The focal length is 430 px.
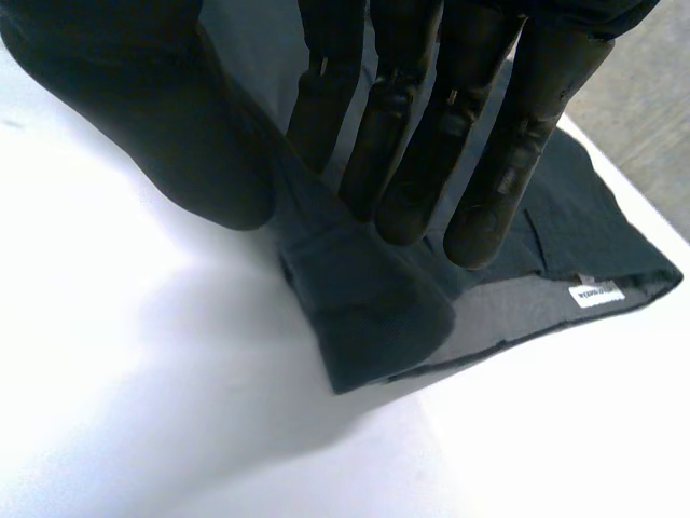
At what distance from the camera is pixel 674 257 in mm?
488

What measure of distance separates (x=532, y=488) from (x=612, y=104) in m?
0.591

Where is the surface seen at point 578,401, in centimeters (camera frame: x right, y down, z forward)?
(13.6, 8.4, 24.1)

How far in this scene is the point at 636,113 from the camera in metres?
0.571

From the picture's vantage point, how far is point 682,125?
0.533 m

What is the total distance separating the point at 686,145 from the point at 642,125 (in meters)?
0.059

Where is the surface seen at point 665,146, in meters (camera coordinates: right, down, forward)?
(0.424, -0.143, 0.549)

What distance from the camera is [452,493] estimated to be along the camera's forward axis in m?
0.175

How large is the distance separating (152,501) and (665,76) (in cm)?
70.1

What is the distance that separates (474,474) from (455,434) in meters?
0.018

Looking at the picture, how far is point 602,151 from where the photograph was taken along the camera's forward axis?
60.8 centimetres

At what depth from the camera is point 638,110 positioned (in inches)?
22.38

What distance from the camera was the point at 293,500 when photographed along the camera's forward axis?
149 mm

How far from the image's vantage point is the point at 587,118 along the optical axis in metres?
0.620

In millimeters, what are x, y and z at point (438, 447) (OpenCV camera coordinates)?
(42, 84, 185)

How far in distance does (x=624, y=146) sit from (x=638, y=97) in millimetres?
64

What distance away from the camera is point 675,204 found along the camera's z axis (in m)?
0.547
